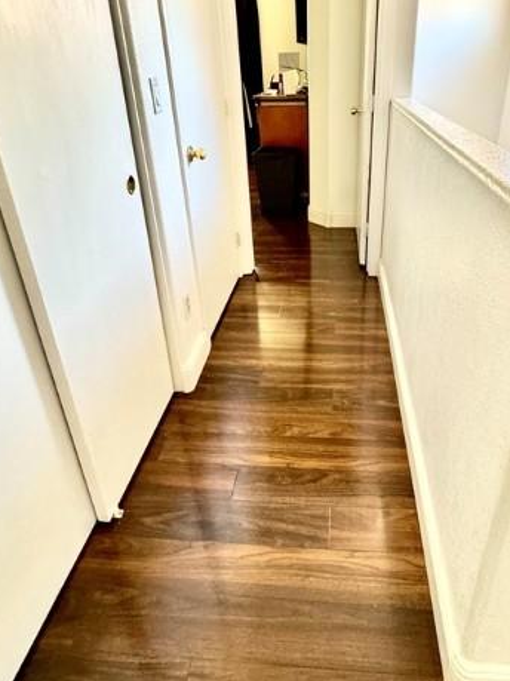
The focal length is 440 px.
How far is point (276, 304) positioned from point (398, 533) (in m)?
1.49

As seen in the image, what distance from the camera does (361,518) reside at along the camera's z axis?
4.66 feet

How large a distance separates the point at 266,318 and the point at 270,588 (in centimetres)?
143

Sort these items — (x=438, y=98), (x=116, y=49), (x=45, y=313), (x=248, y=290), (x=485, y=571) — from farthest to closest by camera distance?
(x=438, y=98), (x=248, y=290), (x=116, y=49), (x=45, y=313), (x=485, y=571)

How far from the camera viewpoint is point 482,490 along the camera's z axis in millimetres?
842

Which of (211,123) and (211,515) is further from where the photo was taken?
(211,123)

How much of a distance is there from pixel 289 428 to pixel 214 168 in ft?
4.29

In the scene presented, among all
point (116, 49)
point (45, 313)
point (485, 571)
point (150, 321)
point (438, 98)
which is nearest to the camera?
point (485, 571)

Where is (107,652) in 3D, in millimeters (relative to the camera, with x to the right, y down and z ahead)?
(-344, 735, 1223)

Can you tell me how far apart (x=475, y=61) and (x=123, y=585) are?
408 cm

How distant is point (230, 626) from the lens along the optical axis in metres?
1.22

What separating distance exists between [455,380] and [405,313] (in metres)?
0.79

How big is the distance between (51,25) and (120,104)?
0.33 metres

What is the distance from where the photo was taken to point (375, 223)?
2.61 meters

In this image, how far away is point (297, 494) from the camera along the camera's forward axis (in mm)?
1516

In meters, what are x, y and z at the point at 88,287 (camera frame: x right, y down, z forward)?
(-0.45, -0.16, 1.24)

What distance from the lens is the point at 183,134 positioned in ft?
5.58

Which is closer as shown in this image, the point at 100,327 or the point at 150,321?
the point at 100,327

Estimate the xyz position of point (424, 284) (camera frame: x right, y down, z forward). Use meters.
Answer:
(0.56, -0.19, 1.37)

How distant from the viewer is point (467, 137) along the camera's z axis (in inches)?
38.5

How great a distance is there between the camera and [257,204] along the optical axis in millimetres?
4132

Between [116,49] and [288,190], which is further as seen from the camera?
[288,190]

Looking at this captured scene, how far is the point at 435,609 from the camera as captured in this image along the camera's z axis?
115 cm
